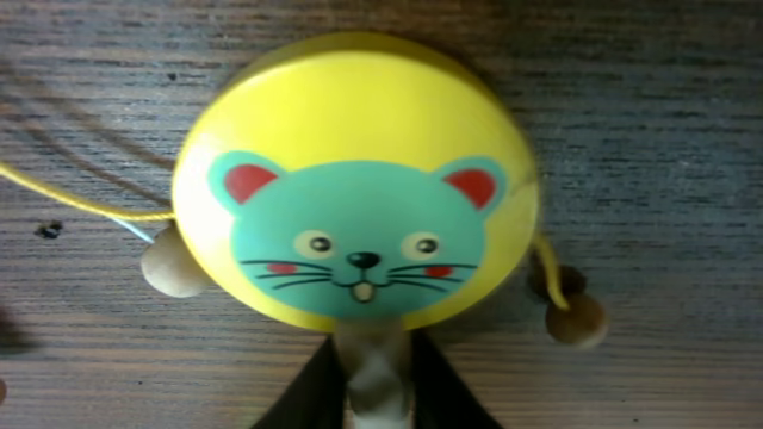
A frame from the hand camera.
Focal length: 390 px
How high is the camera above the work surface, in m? 0.047 metres
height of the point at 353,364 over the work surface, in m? 0.018 metres
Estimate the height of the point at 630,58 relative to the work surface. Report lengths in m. 0.000 metres
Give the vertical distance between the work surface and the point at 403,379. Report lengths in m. 0.019 metres
